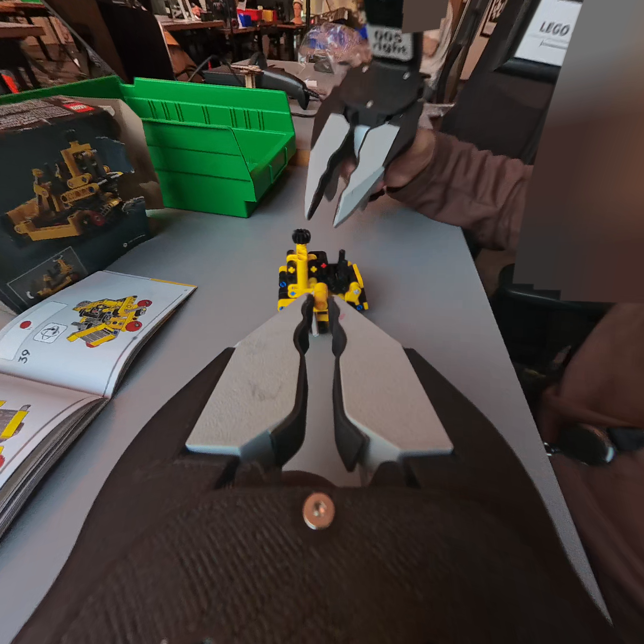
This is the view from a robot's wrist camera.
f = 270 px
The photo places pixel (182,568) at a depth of 4.3 centimeters.
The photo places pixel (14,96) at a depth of 30.7 centimeters.
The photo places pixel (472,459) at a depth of 6.2 centimeters.
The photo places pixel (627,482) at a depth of 17.6 centimeters.
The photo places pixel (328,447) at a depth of 17.0 centimeters.
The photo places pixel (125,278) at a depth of 26.1 centimeters.
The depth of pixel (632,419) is 19.6 centimeters.
